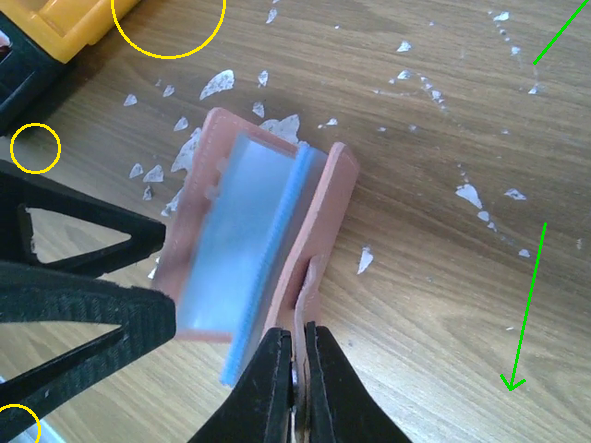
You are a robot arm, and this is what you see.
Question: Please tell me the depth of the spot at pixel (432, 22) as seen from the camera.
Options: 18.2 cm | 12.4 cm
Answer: 18.2 cm

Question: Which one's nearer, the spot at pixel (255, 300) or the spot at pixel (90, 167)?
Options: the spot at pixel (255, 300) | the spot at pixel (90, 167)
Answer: the spot at pixel (255, 300)

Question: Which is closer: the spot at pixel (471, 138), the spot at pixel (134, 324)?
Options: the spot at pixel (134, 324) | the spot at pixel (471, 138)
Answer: the spot at pixel (134, 324)

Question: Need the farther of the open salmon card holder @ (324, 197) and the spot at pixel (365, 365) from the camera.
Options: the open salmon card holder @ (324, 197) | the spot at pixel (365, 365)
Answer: the spot at pixel (365, 365)

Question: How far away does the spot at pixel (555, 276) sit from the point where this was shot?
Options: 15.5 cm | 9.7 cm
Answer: 15.5 cm

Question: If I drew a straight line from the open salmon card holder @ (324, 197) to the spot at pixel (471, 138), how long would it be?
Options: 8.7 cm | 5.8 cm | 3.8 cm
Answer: 8.7 cm

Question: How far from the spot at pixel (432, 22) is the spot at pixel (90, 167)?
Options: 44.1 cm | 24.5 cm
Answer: 24.5 cm

